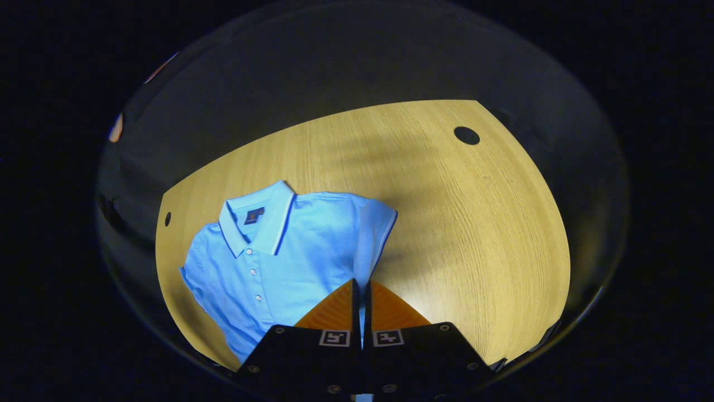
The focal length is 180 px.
Input: How far away from the viewer does the spot at column 450, row 104 sit? Measure in centimetres. Roughly is fine.
Output: Approx. 32 centimetres.
Input: For this image, determine the depth of the spot at column 367, row 70. Measure in centimetres. Roughly is fine.
Output: Approx. 24 centimetres.
Input: What's the distance to the spot at column 354, row 92 from the camera position? Measure in centimetres. Roughly is fine.
Output: Approx. 30 centimetres.
Input: Identify whichever of the spot at column 461, row 289 and the spot at column 233, row 104 lies farther from the camera.
Output: The spot at column 233, row 104.
